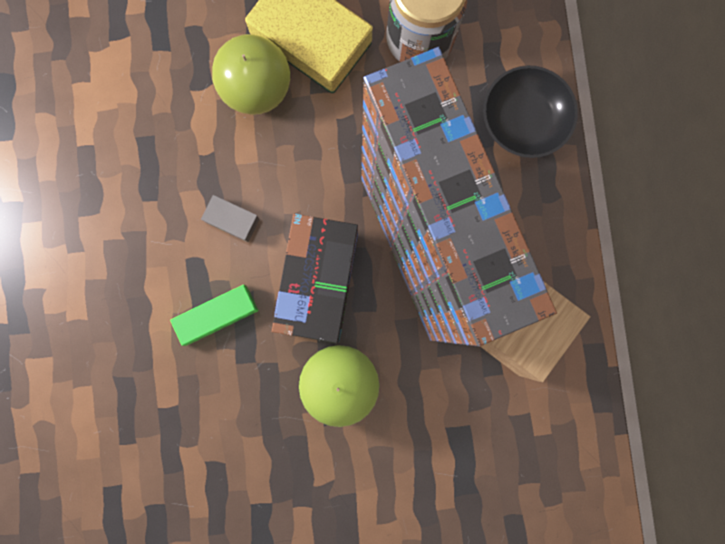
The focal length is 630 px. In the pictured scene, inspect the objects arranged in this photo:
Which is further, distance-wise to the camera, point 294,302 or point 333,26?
point 333,26

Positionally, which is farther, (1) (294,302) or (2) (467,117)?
(1) (294,302)

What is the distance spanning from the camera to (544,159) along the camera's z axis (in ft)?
2.28

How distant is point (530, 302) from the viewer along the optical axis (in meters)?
0.40

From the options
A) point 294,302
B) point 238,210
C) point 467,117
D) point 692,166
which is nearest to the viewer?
point 467,117

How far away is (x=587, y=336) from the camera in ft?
2.22

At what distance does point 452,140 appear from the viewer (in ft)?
1.33

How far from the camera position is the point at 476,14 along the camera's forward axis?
27.92 inches

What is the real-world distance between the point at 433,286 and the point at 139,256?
0.35 metres

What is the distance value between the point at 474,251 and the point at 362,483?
35.7 centimetres

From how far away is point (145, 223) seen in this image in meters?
0.68

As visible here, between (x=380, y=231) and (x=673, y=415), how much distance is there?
2.689ft

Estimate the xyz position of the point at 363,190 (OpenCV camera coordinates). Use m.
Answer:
(0.001, -0.088, 0.689)

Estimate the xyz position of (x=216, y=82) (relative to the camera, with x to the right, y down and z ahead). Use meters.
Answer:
(-0.149, -0.192, 0.644)

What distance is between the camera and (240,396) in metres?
0.67

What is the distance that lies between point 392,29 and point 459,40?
0.10 metres

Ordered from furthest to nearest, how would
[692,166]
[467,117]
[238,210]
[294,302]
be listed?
[692,166] → [238,210] → [294,302] → [467,117]

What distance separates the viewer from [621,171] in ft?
4.26

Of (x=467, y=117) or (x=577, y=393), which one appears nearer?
(x=467, y=117)

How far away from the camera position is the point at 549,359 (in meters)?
0.59

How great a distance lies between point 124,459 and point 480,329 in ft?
1.47

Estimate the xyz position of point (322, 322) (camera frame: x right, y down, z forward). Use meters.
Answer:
(-0.038, 0.048, 0.605)

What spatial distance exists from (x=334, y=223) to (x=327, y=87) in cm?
17.0
